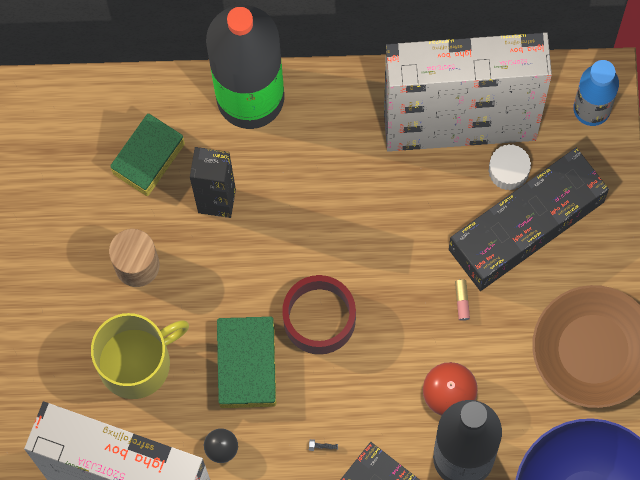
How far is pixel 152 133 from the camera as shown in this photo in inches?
132.63

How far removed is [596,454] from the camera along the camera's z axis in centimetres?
329.0

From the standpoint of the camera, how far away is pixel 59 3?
3547mm

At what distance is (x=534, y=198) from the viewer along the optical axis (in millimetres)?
3309

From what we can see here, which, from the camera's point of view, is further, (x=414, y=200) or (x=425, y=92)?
(x=414, y=200)

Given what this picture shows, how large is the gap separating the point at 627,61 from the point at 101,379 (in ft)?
2.588

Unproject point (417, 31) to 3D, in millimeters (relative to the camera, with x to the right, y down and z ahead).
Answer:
(136, -290, 3702)

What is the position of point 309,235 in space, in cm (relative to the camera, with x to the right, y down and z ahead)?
(-1.3, -0.6, 337.3)

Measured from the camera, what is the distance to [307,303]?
3352 mm

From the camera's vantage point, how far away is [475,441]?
307.5 centimetres

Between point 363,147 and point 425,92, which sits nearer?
point 425,92

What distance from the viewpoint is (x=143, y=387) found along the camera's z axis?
3268mm

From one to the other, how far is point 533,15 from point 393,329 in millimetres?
557

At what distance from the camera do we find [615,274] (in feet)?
11.008

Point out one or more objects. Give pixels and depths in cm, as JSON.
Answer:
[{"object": "bottle", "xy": [246, 66], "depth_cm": 317.2}, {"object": "battery", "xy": [462, 300], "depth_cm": 333.5}]

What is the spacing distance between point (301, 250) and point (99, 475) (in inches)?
19.48

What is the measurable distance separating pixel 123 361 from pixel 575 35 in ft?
2.792

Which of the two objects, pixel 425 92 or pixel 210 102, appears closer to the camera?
pixel 425 92
